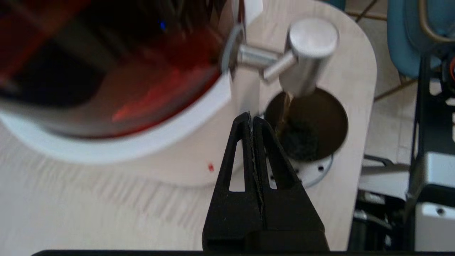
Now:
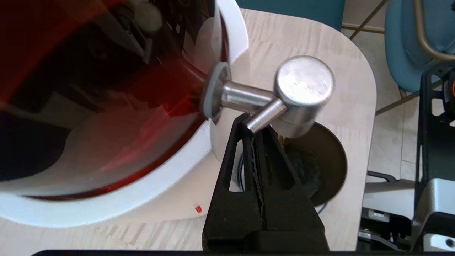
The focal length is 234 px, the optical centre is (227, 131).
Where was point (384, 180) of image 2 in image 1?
[381, 164]
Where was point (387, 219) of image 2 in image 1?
[383, 202]
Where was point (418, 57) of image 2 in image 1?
[419, 41]
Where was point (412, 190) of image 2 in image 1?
[407, 173]
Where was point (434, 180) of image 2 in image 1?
[429, 154]
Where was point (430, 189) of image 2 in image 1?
[424, 162]
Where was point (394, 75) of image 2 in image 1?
[394, 60]
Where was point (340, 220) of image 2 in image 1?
[339, 190]
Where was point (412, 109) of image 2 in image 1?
[410, 96]
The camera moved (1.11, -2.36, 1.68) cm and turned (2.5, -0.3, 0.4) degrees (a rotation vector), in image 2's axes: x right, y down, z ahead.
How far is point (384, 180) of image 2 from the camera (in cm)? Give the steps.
Same point in image 1: (381, 164)
Lens distortion: small
Corrected for the turn = (381, 164) rotated by (-2.5, 0.3, -0.4) degrees = (384, 174)
Disparity in y = 174 − 180 = -6 px, too small to triangulate
Depth ≈ 83.0 cm
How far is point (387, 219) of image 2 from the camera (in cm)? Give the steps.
Same point in image 1: (383, 202)
Lens distortion: small
Corrected for the turn = (383, 202) rotated by (-2.5, 0.3, -0.4) degrees = (388, 212)
Disparity in y = 212 − 219 = -7 px, too small to triangulate
Depth ≈ 78.2 cm
